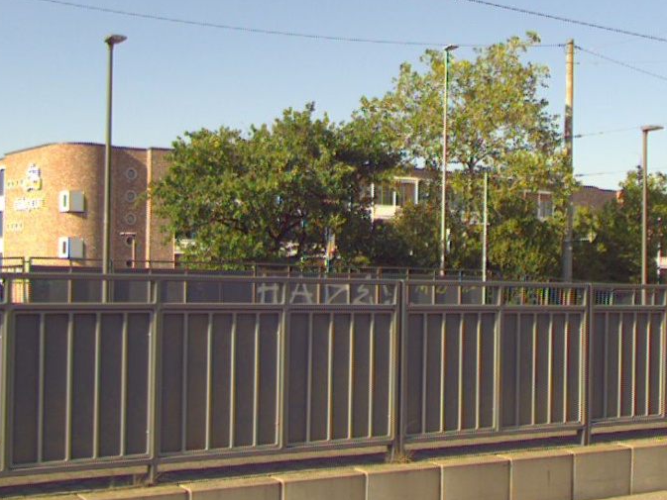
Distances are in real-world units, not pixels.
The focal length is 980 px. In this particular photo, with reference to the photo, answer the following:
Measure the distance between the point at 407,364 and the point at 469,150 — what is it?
38.1m

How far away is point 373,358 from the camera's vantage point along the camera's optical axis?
529 cm

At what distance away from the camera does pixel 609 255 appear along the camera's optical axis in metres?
45.7

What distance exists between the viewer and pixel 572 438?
237 inches

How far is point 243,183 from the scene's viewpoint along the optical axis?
110 feet

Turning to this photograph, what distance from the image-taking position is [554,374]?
6.04 metres

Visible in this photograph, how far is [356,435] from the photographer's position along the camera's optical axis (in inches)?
205

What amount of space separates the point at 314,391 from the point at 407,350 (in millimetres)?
634

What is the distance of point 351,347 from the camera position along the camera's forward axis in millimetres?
5214

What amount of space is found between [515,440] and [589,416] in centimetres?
57

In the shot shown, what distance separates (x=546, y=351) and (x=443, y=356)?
81 cm

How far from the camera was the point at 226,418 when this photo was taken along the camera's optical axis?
4746 mm

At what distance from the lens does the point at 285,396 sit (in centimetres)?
500

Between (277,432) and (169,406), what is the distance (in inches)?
24.5

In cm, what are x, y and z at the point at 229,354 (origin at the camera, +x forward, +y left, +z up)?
(476, 51, -50)

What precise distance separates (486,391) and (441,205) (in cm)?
3968

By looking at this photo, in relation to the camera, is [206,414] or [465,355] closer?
[206,414]

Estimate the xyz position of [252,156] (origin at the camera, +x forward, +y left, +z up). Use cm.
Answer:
(3598, 302, 331)

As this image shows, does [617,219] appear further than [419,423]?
Yes

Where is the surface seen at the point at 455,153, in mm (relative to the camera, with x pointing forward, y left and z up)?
(40695, -4986, 3799)

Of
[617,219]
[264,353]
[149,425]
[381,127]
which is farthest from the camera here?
[617,219]

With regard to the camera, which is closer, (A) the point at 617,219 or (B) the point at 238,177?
(B) the point at 238,177

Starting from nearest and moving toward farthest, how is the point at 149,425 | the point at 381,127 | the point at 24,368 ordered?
the point at 24,368 → the point at 149,425 → the point at 381,127
